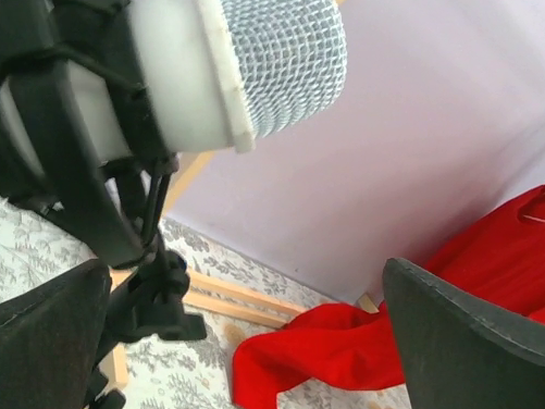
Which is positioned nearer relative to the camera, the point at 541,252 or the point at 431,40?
the point at 541,252

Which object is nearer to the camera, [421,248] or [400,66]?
[400,66]

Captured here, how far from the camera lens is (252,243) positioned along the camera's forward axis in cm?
78.1

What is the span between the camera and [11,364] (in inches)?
3.35

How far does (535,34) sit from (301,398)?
0.59 metres

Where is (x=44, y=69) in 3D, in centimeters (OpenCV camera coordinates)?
(-6.2, -3.7, 12.4)

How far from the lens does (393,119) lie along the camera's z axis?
695 millimetres

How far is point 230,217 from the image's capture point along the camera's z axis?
2.405 ft

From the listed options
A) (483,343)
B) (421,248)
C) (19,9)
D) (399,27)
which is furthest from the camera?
(421,248)

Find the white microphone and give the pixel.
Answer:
[227, 52]

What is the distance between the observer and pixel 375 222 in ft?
2.69

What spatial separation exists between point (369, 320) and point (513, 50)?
43.5 cm

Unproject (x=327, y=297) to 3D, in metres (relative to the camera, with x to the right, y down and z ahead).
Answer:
(0.107, 0.181, 0.918)

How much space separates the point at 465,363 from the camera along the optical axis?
0.09 meters

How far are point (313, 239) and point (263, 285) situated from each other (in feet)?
0.45

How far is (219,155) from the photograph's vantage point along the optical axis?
65.9 cm

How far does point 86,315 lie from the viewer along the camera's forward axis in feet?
0.41

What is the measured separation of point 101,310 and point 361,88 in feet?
1.88

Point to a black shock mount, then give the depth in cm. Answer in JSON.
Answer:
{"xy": [48, 101], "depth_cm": 12.4}
